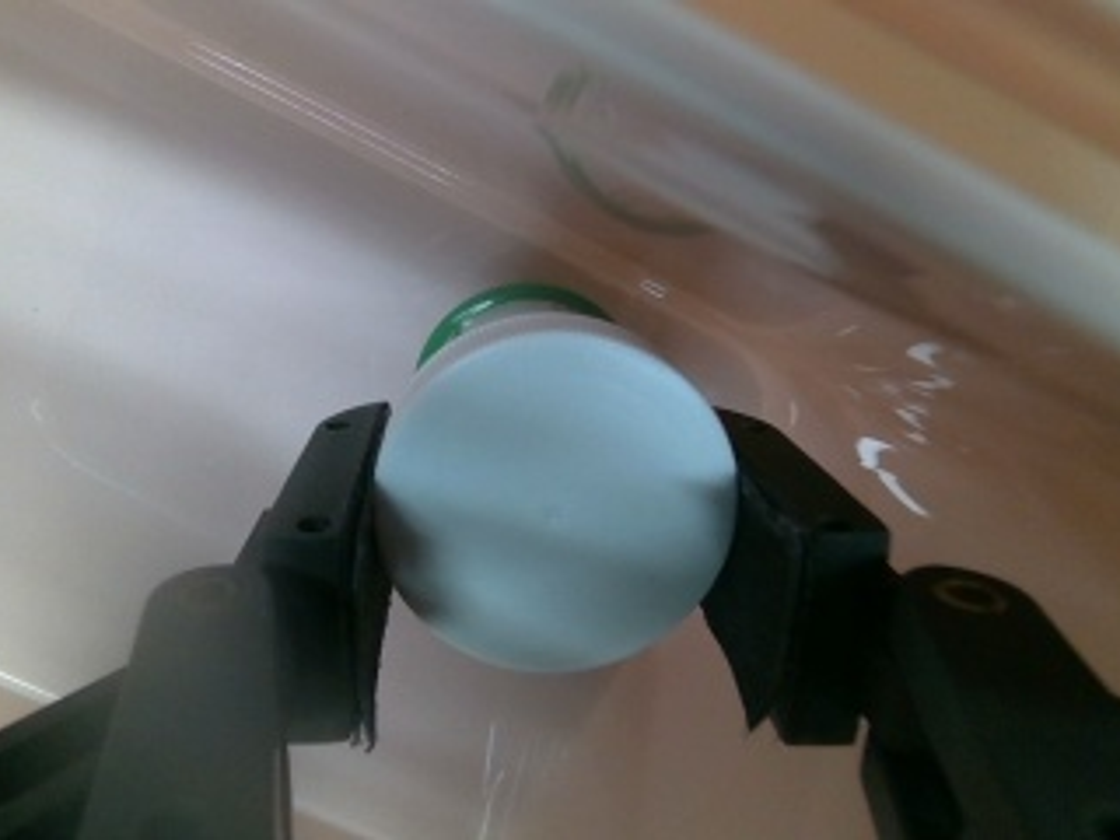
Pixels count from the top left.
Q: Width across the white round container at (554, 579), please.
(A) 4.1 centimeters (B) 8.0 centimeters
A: A
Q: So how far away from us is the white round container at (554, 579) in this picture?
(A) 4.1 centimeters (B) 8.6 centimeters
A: B
